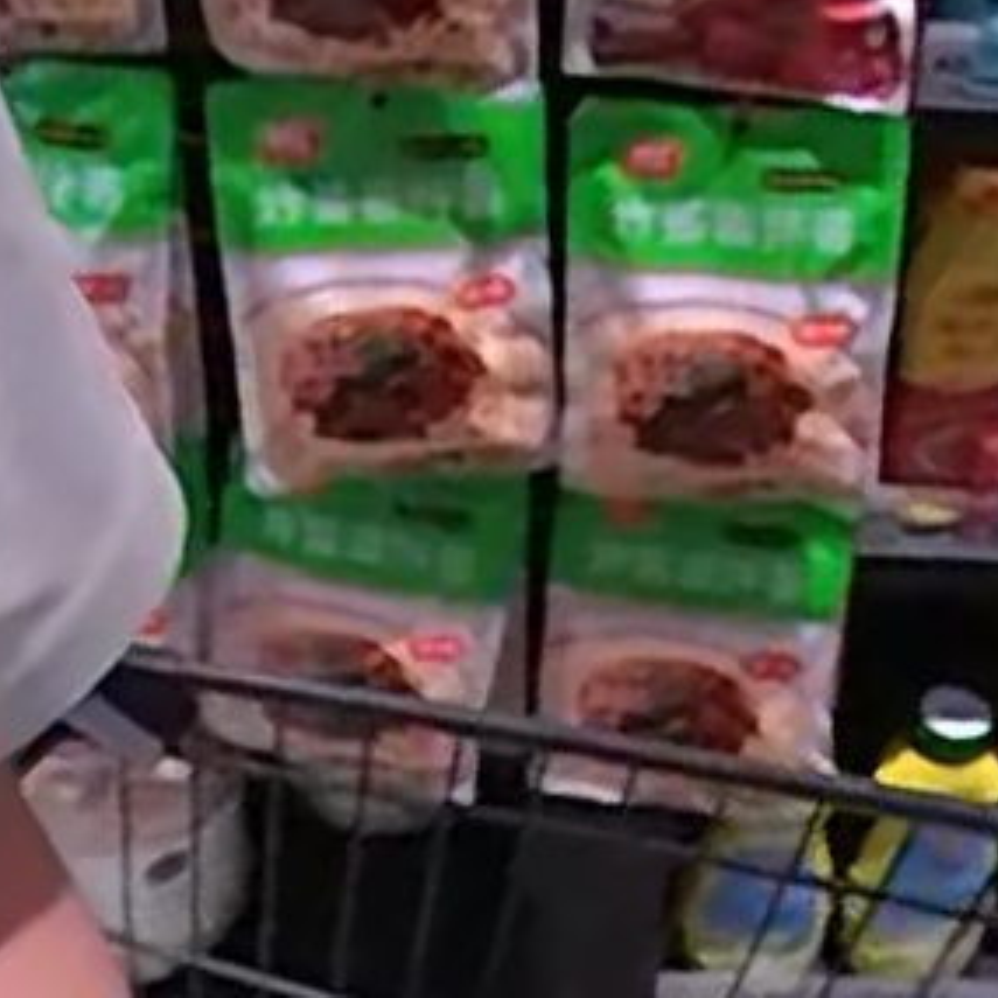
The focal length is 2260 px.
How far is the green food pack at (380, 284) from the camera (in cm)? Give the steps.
Endpoints: (307, 80), (307, 490)
Actual size ~ 19.6 cm
Size in the image = 490 - 80 = 410 px
Distance from the camera = focal length * actual size / size in the image = 2260 * 19.6 / 410 = 108.0 cm
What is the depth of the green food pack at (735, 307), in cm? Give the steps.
Endpoints: (735, 104), (735, 500)
Actual size ~ 19.0 cm
Size in the image = 500 - 104 = 396 px
Distance from the camera = focal length * actual size / size in the image = 2260 * 19.0 / 396 = 108.4 cm
